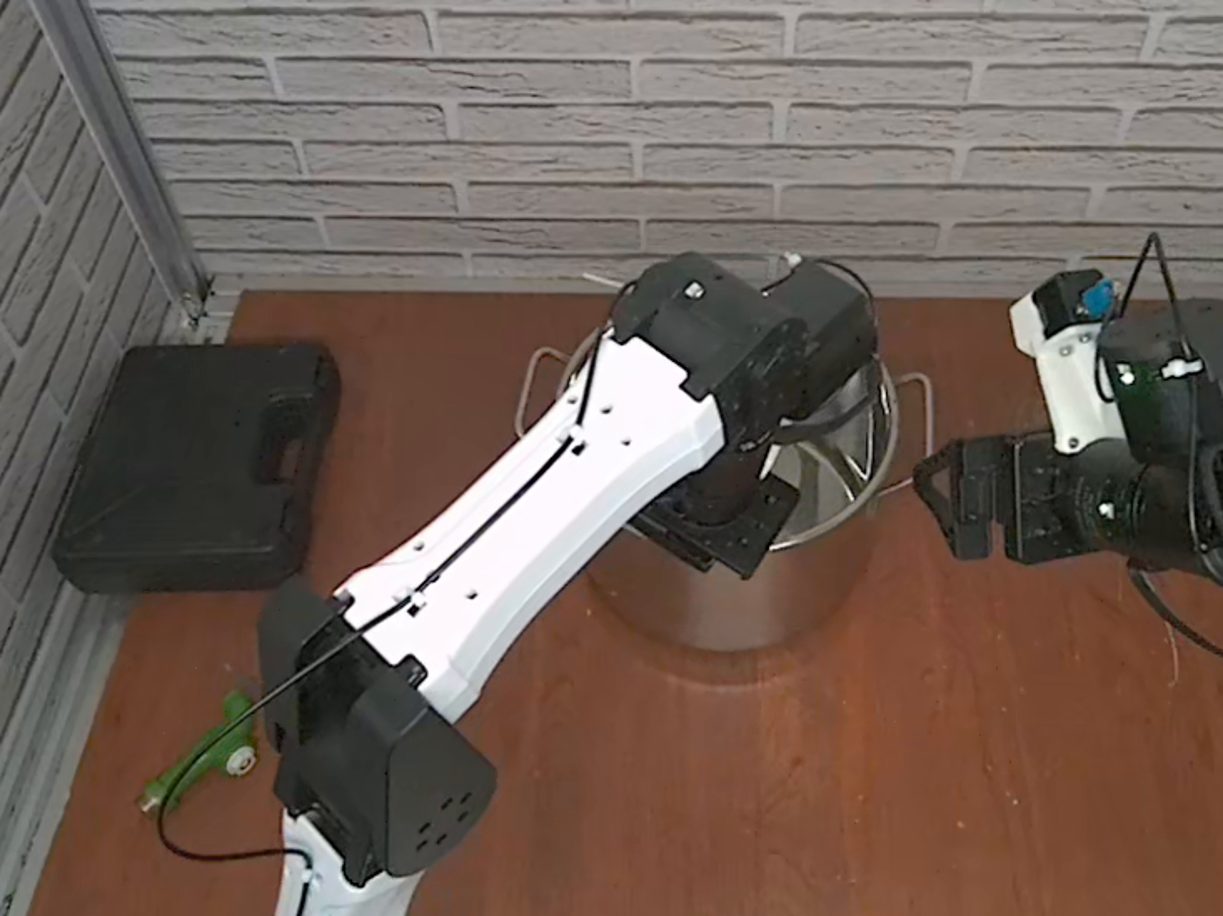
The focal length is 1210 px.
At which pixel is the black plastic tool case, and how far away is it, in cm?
(199, 474), 101.2 cm
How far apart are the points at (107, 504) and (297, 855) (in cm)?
53.2
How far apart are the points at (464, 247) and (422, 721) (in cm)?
83.2
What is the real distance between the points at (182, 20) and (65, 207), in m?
0.190
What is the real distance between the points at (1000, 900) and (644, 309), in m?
0.546
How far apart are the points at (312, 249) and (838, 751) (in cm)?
73.0
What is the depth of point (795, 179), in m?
1.166
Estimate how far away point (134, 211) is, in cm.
115.2
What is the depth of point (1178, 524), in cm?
54.3
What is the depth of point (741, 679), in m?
0.963
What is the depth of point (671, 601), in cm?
98.1
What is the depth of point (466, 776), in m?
0.522
